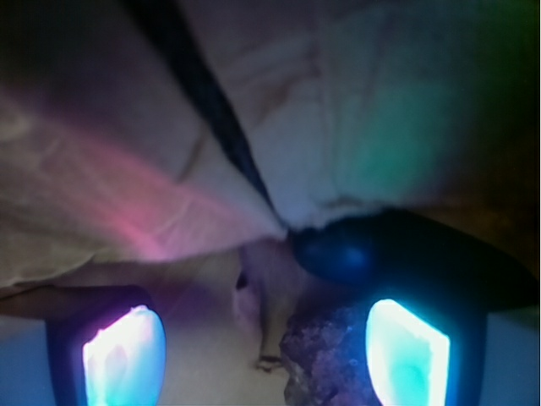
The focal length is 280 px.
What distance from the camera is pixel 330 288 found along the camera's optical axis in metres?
0.084

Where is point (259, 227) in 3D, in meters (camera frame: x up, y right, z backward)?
(-0.006, 0.001, -0.087)

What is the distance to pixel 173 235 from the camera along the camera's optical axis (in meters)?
0.090

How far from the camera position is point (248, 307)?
0.076 meters

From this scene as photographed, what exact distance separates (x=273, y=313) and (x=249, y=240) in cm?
2.3

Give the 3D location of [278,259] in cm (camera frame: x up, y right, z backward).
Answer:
(-1.6, 0.7, -8.7)

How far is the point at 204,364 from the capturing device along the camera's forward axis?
0.278ft

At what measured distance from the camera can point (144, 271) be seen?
0.089 m

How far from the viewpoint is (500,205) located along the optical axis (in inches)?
3.18

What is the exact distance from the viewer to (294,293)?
8.5 cm

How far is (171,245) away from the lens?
90 millimetres

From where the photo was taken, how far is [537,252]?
77mm

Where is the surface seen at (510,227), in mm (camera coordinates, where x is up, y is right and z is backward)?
(-6, 79, -80)

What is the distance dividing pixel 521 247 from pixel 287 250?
74 mm
